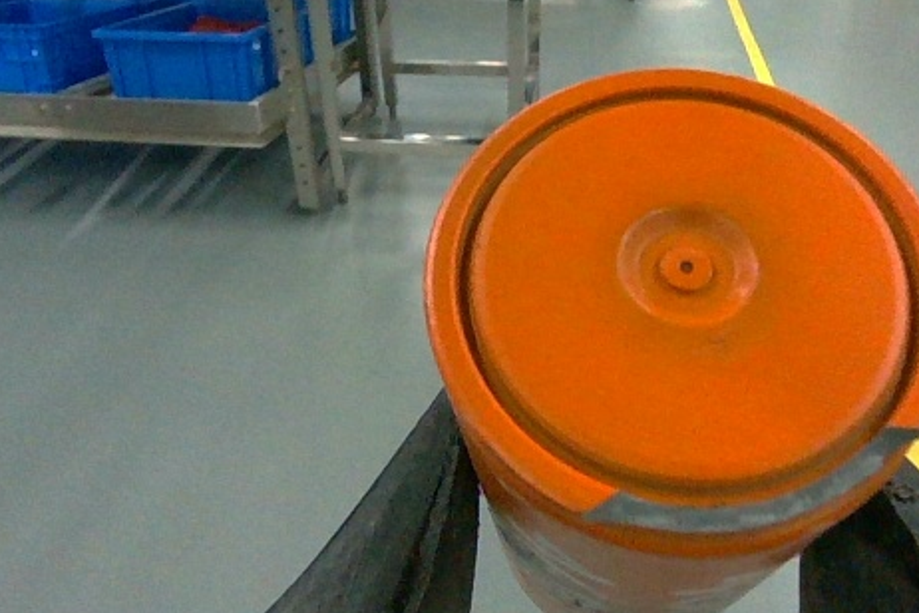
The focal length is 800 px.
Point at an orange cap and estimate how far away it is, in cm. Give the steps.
Position in the image: (695, 291)
Edge pixels: (684, 73), (698, 502)
Size in pixels = sqrt((698 - 684)^2 + (502 - 73)^2) = 429 px
Actual size ≈ 3.7 cm
Distance from the camera = focal length * actual size / size in pixels = 800 * 3.7 / 429 = 6.9 cm
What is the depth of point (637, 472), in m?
0.061
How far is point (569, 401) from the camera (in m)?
0.063
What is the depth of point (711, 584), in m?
0.074
